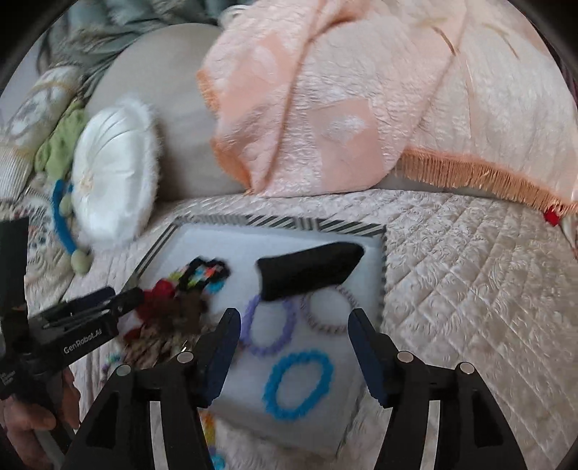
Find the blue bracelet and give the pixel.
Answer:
(298, 384)

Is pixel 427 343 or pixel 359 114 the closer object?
pixel 427 343

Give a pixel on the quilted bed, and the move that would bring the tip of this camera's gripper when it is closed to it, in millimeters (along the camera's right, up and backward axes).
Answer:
[470,289], offset (198, 0, -57)

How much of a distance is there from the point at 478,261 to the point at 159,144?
0.59 m

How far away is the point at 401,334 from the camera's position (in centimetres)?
18.3

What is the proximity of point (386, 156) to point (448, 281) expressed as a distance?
0.19 m

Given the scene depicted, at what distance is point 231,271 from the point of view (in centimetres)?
27.9

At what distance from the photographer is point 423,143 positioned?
241 mm

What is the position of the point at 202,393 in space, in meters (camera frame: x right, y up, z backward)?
(-0.031, -0.047, -0.063)

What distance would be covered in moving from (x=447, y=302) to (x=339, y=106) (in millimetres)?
286

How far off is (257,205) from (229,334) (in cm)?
31.6

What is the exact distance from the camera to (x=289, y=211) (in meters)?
0.35

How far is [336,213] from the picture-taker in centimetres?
32.0

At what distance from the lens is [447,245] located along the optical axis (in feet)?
0.76

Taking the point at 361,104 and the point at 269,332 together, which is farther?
the point at 361,104

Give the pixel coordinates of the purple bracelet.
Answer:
(266,327)

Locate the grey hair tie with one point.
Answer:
(327, 313)

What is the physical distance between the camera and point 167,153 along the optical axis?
1.380ft

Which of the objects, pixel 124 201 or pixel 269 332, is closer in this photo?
pixel 269 332

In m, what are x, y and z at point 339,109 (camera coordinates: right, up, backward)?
(0.068, 0.209, -0.261)

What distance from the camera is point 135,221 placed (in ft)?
1.26
